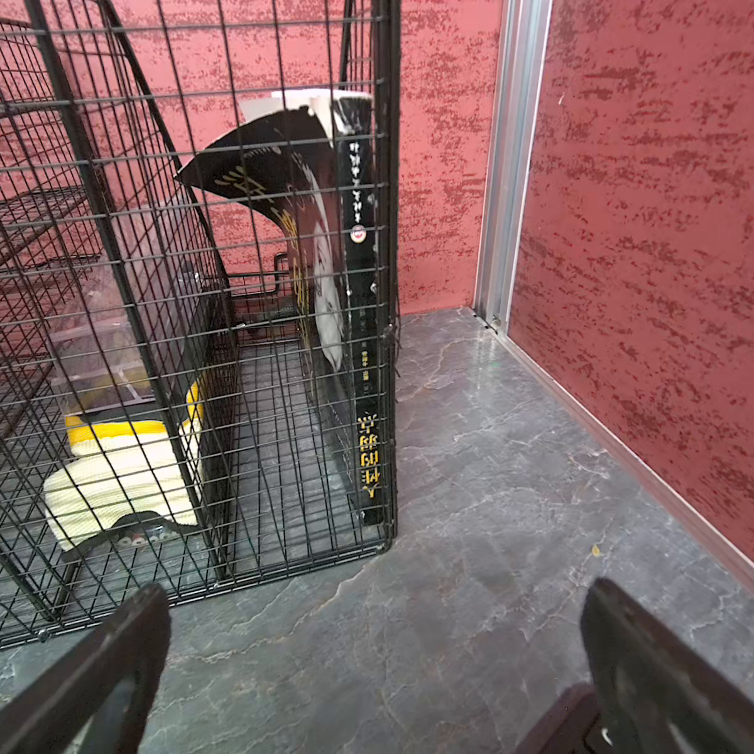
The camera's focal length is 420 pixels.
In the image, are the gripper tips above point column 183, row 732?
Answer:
yes
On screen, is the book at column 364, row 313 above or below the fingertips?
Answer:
above
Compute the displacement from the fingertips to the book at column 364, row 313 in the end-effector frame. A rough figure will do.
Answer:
0 centimetres right, 2 centimetres up, 11 centimetres forward
